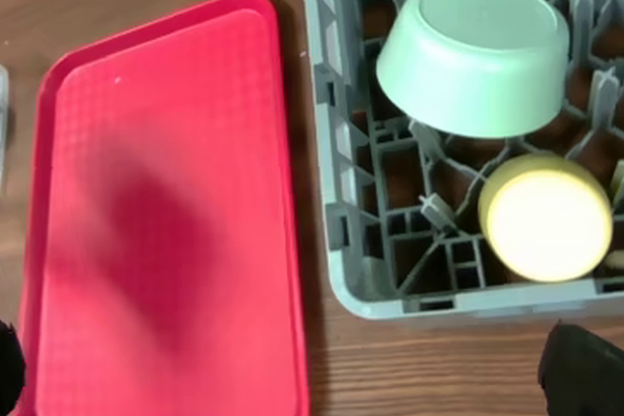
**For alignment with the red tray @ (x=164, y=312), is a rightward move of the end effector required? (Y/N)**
N

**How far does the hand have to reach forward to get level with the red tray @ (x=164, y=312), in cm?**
30.8 cm

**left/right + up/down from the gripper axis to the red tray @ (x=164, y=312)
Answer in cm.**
left by 10.2 cm, down by 26.3 cm

